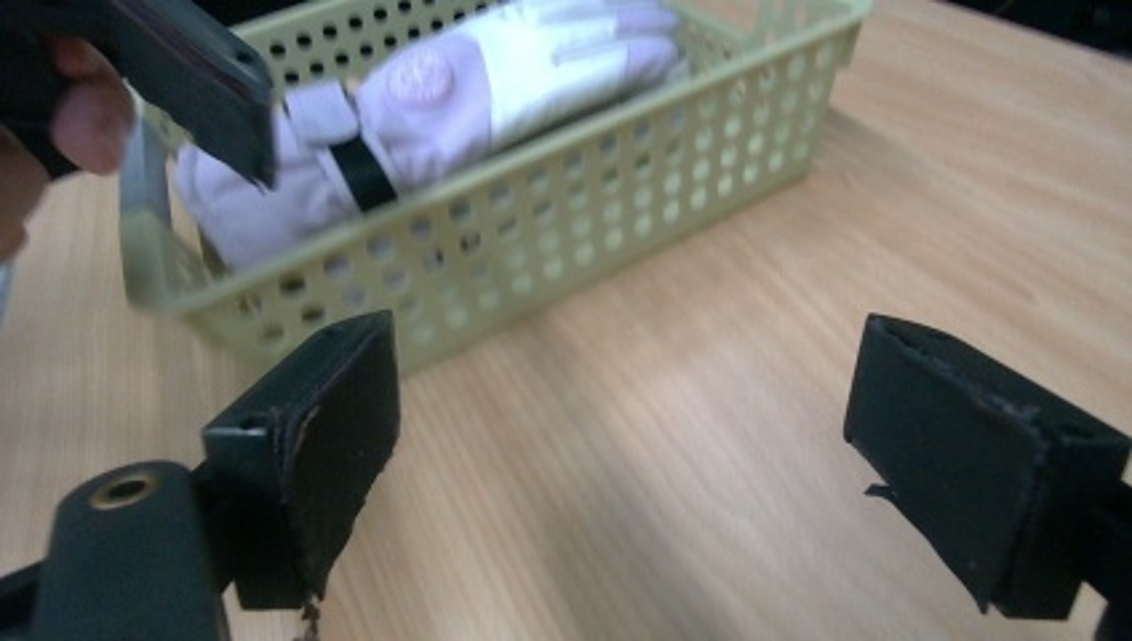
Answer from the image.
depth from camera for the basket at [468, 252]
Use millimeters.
Roughly 210 millimeters.
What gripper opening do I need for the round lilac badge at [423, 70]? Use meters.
Roughly 0.03 meters.
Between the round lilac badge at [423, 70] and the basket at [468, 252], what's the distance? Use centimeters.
Roughly 11 centimeters.
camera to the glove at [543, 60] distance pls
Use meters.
Roughly 0.26 meters.
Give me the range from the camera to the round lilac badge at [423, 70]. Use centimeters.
Roughly 26 centimeters.
